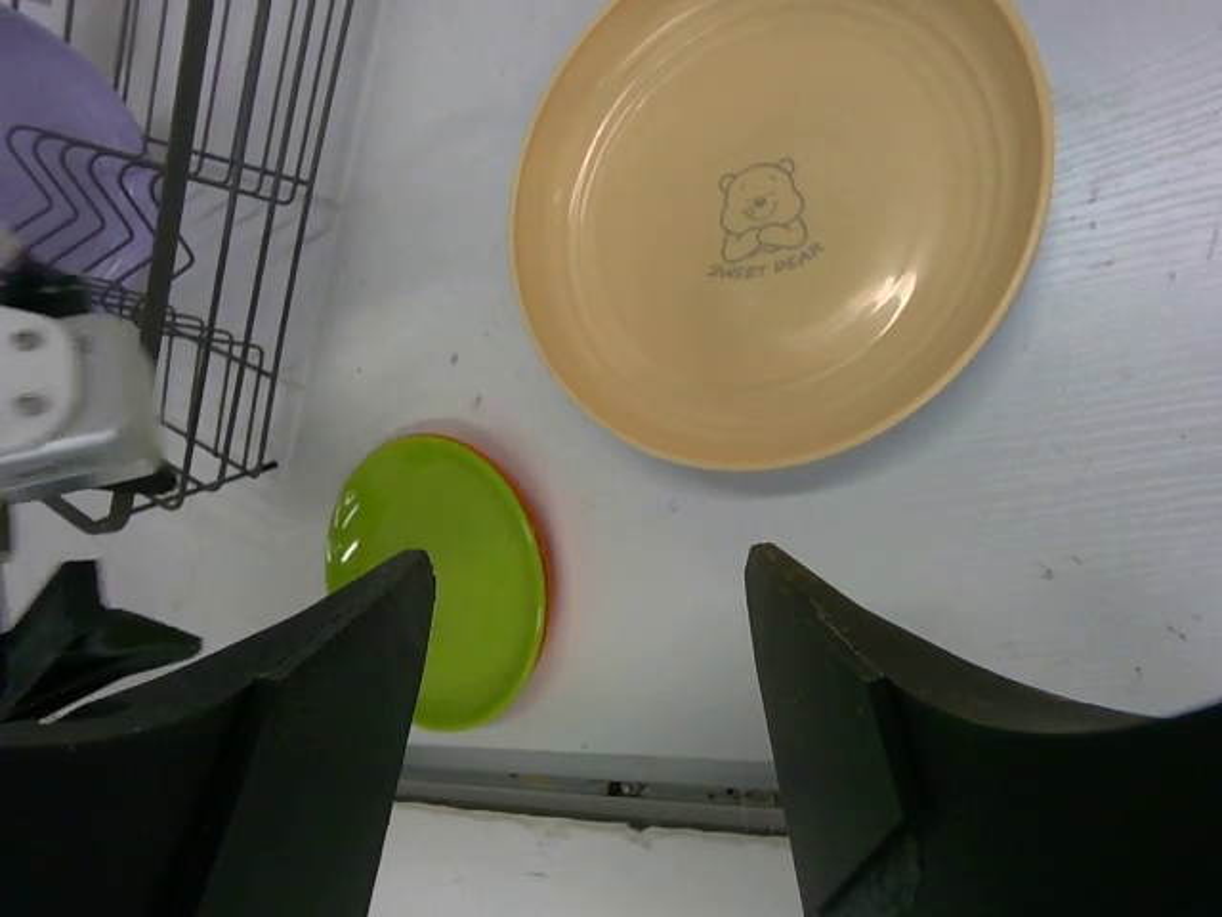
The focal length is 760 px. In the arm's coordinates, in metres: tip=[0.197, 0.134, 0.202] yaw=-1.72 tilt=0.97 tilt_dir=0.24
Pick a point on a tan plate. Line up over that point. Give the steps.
Tan plate: at (783, 201)
Going straight down, the gripper lands at: (824, 507)
Error right in the picture: about -0.007 m
Error up in the picture: about 0.117 m
Picture right, in the arm's axes = (cos(yaw), sin(yaw)) = (cos(-1.72), sin(-1.72)) = (-0.149, -0.989)
Picture up, in the arm's axes = (-sin(yaw), cos(yaw)) = (0.989, -0.149)
Move = error right * picture right + error up * picture up = -0.007 * (-0.149, -0.989) + 0.117 * (0.989, -0.149) = (0.117, -0.011) m
Target = tip + move = (0.197, 0.134) + (0.117, -0.011) = (0.314, 0.123) m
Length of the move = sqrt(0.117^2 + (-0.011)^2) = 0.118 m
Already lined up (within 0.02 m)? 0.118 >= 0.02, so no
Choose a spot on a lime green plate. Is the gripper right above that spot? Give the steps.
Lime green plate: at (426, 491)
Going straight down, the gripper lands at: (824, 507)
Error right in the picture: about -0.203 m
Error up in the picture: about 0.005 m
Picture right, in the arm's axes = (cos(yaw), sin(yaw)) = (cos(-1.72), sin(-1.72)) = (-0.149, -0.989)
Picture up, in the arm's axes = (-sin(yaw), cos(yaw)) = (0.989, -0.149)
Move = error right * picture right + error up * picture up = -0.203 * (-0.149, -0.989) + 0.005 * (0.989, -0.149) = (0.035, 0.200) m
Target = tip + move = (0.197, 0.134) + (0.035, 0.200) = (0.232, 0.334) m
Length of the move = sqrt(0.035^2 + 0.200^2) = 0.203 m
Lined up (within 0.02 m)? 0.203 >= 0.02, so no
